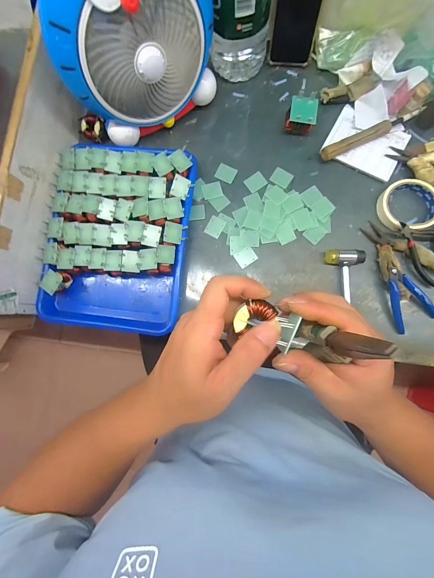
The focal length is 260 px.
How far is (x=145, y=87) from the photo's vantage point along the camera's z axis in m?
0.40

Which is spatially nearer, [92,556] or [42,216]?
[92,556]

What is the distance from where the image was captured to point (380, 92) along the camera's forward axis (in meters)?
0.45

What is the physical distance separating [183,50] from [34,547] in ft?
2.01

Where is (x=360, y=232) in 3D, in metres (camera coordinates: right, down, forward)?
(0.254, -0.100, 0.453)

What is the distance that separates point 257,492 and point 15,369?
1.53 metres

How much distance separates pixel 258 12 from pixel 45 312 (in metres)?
0.60

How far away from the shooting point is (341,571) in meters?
0.17

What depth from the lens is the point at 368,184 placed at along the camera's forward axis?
18.30 inches

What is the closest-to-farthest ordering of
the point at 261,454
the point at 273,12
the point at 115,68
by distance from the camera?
the point at 261,454
the point at 115,68
the point at 273,12

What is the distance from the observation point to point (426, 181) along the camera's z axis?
0.45 meters

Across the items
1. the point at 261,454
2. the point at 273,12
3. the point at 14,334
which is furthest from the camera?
the point at 14,334

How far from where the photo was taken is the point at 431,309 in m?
0.42

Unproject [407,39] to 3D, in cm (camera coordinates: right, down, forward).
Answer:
(33.0, -43.2, 44.5)

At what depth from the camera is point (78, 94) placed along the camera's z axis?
1.256 ft

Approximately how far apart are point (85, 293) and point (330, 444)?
17.46 inches

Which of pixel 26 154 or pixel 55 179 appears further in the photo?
pixel 55 179

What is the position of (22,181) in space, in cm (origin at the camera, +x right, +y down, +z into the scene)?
(-30.2, -16.7, 39.8)

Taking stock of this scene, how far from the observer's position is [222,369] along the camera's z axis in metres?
0.20

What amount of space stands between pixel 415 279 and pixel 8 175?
66.5 cm

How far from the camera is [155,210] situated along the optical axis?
43.3 cm

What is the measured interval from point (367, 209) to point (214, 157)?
29.8 centimetres

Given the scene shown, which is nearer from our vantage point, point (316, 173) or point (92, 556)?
point (92, 556)
